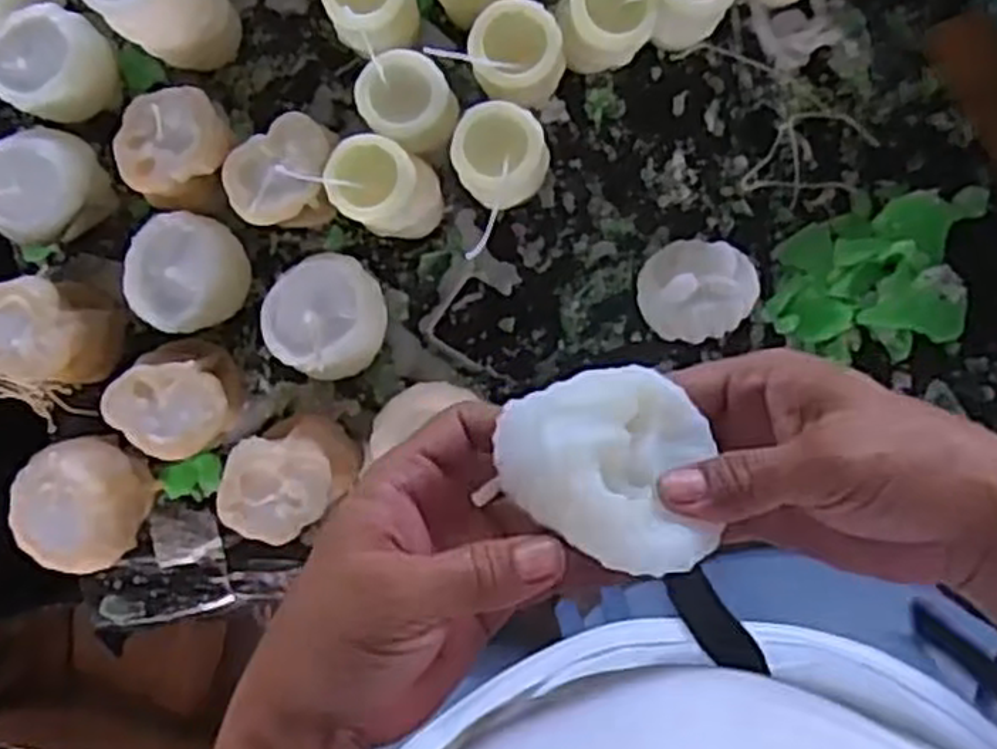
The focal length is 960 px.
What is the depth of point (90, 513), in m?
0.59
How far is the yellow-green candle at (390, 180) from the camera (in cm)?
60.5
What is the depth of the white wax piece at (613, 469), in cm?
36.7
